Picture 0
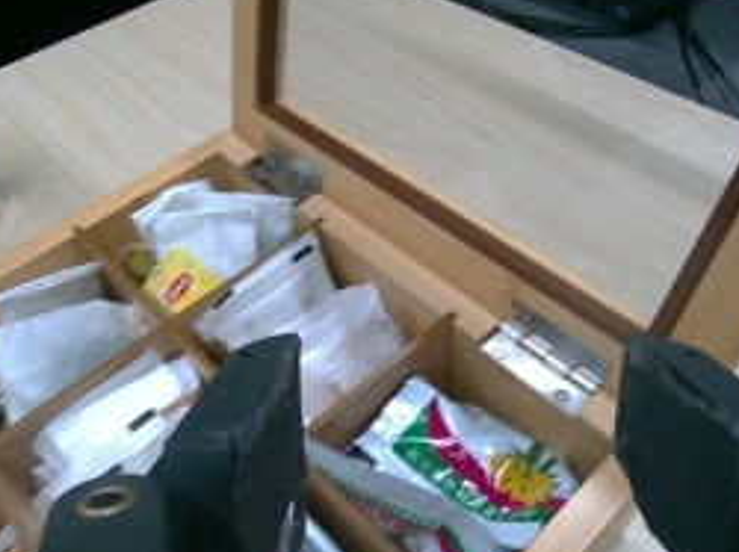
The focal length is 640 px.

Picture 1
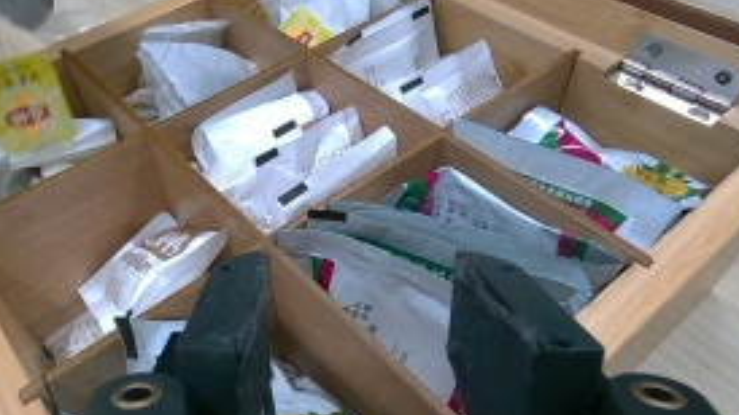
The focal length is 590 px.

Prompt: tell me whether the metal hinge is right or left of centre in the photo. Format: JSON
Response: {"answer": "right"}

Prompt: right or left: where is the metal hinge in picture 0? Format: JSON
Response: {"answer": "right"}

